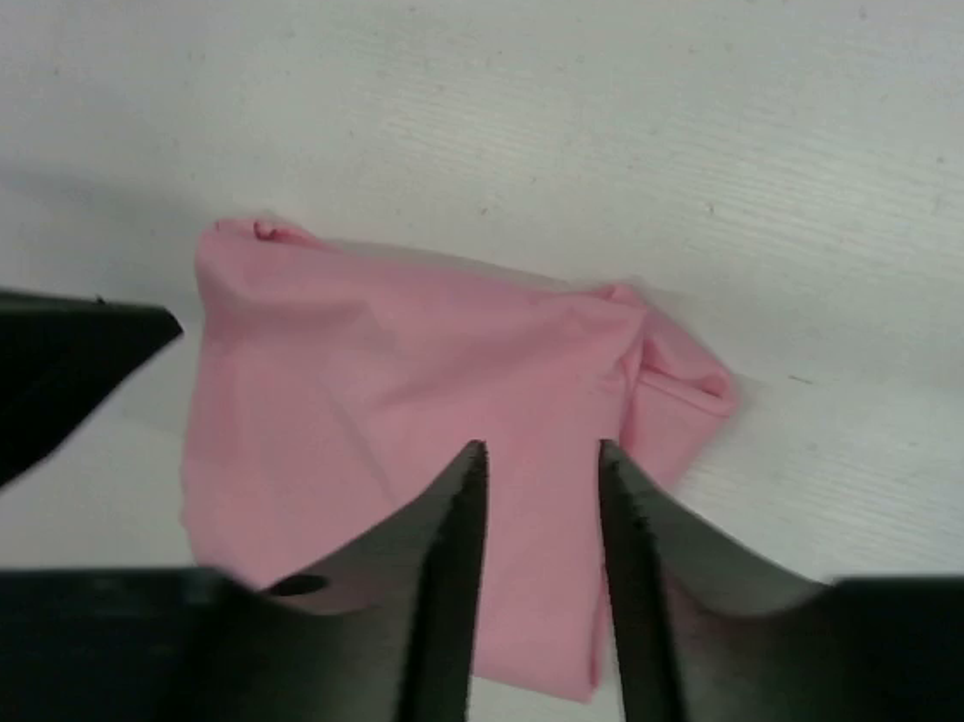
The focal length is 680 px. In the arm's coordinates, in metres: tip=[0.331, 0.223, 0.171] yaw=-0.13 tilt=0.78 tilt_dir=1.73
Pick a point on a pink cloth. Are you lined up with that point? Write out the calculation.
Pink cloth: at (383, 381)
Where the gripper would land if lowered straight down: (639, 356)
Error right in the picture ≈ -0.122 m
Error up in the picture ≈ -0.018 m
Picture right, in the arm's axes = (cos(yaw), sin(yaw)) = (cos(-0.13), sin(-0.13)) = (0.992, -0.130)
Picture up, in the arm's axes = (-sin(yaw), cos(yaw)) = (0.130, 0.992)
Move = error right · picture right + error up · picture up = -0.122 · (0.992, -0.130) + (-0.018) · (0.130, 0.992) = (-0.123, -0.002) m
Target = tip + move = (0.331, 0.223) + (-0.123, -0.002) = (0.208, 0.221) m
Distance to move = √((-0.123)² + (-0.002)²) = 0.123 m
Lined up (within 0.02 m)? 0.123 ≥ 0.02, so no
